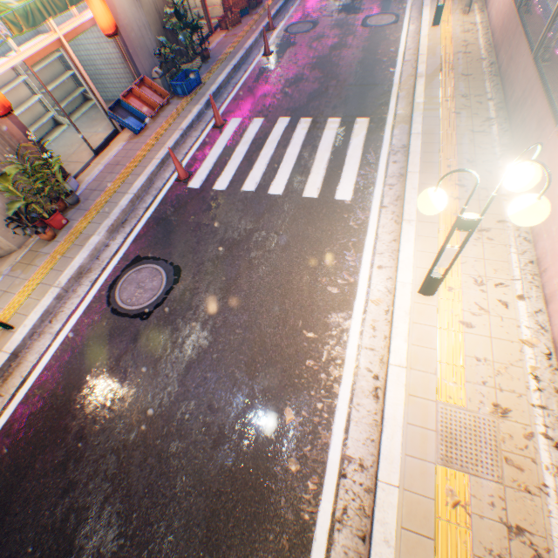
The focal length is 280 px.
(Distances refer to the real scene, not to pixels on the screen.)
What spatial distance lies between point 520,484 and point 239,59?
13499 mm

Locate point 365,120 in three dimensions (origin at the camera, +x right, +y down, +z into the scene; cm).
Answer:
(232, -423, 746)

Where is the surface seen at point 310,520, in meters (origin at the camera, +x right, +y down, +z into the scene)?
(0.37, 2.84, 3.28)

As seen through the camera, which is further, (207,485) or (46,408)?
(46,408)

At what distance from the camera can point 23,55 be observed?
6.17m

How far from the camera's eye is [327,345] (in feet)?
14.3

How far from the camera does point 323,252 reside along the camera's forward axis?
534cm

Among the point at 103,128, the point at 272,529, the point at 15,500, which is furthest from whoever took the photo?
the point at 103,128

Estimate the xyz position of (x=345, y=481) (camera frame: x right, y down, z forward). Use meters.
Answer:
(0.82, 2.48, 3.42)

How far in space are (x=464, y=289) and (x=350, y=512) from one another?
3431 mm

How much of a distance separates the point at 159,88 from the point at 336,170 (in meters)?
6.99

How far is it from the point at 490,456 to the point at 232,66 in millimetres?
12748

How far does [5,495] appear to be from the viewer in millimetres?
3924

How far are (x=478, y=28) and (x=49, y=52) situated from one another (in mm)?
12291

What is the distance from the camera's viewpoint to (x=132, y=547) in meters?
3.40

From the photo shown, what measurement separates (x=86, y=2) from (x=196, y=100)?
10.6 ft

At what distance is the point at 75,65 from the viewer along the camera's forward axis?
725 cm

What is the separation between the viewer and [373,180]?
20.3 feet

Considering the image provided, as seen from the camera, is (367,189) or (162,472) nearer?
(162,472)

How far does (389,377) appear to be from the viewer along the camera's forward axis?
3.78m

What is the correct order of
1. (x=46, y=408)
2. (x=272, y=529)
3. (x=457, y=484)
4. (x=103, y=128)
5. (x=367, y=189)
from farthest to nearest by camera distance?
(x=103, y=128), (x=367, y=189), (x=46, y=408), (x=272, y=529), (x=457, y=484)

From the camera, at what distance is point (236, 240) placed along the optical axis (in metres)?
5.86

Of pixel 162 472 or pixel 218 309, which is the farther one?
pixel 218 309
